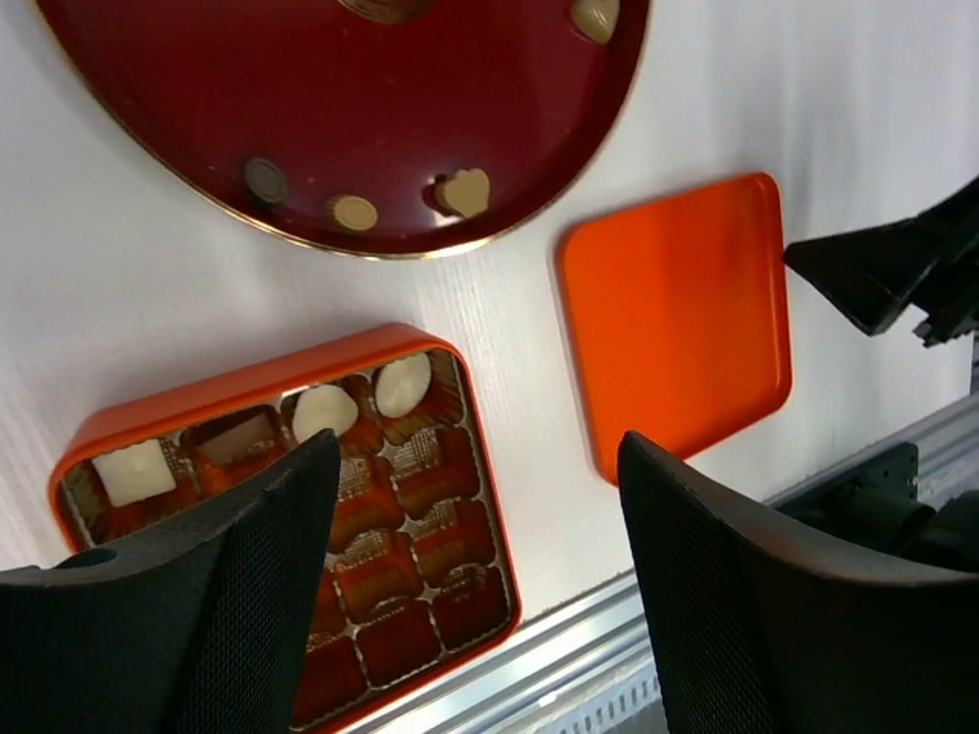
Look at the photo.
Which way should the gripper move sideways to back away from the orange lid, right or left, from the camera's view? left
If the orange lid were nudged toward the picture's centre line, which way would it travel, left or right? left
